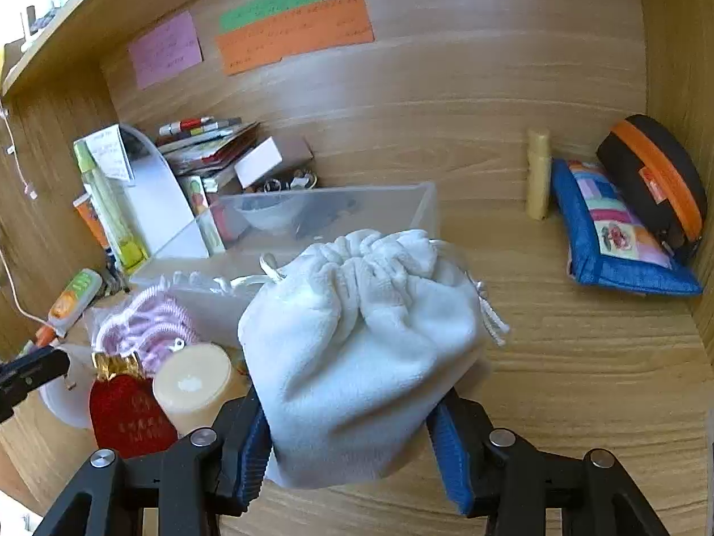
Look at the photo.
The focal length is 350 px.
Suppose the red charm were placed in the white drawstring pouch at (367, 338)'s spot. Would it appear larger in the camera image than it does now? Yes
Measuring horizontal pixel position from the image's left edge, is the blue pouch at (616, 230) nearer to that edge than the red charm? No
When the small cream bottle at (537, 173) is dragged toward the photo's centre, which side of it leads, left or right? Left
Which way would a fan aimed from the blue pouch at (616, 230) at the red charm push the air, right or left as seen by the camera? Left
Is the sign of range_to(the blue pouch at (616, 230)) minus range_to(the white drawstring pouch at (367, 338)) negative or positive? Positive
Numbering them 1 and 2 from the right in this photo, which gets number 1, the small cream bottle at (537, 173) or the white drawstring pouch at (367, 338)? The small cream bottle
